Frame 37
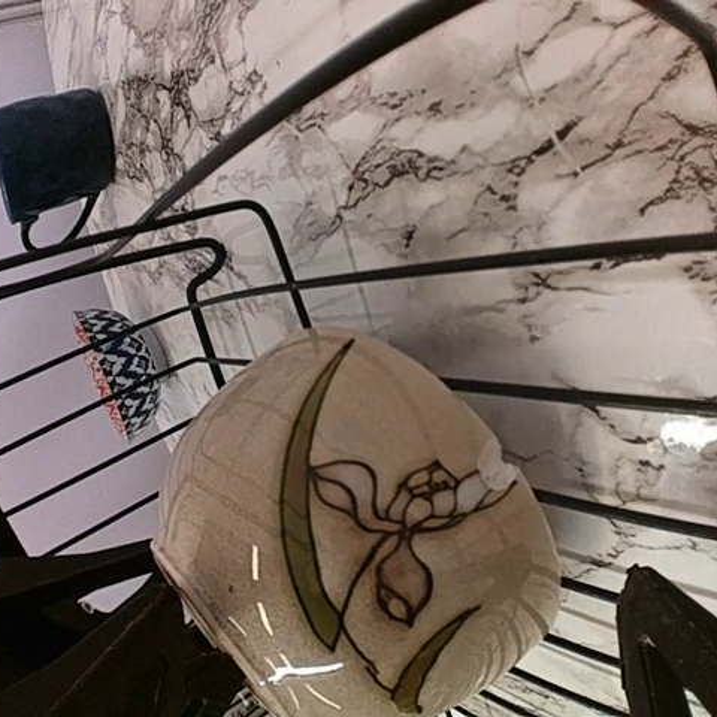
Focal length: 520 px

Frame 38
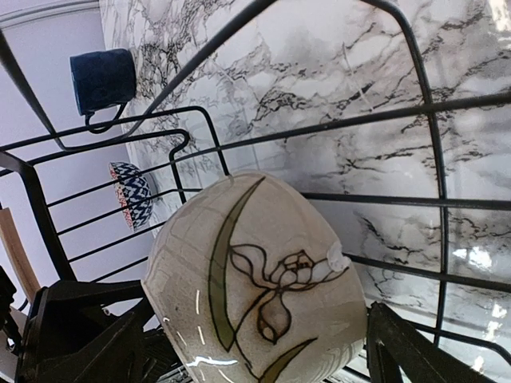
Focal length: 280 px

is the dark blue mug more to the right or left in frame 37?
left
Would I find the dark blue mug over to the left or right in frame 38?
left
